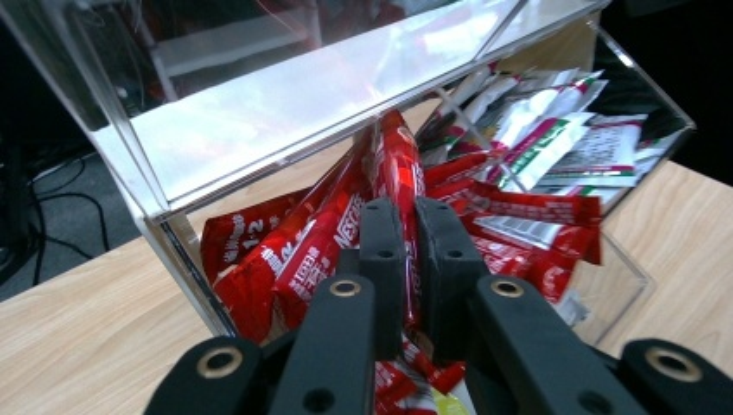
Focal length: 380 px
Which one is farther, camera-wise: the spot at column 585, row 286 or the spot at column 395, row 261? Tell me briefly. The spot at column 585, row 286 is more distant.
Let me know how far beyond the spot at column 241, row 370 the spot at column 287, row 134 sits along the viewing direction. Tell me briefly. By about 3.1 inches.
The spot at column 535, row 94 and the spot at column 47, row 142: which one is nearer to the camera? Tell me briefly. Should be the spot at column 535, row 94.
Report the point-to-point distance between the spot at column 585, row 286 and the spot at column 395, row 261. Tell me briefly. 11.1 inches or so.
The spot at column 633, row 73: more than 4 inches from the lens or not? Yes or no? yes
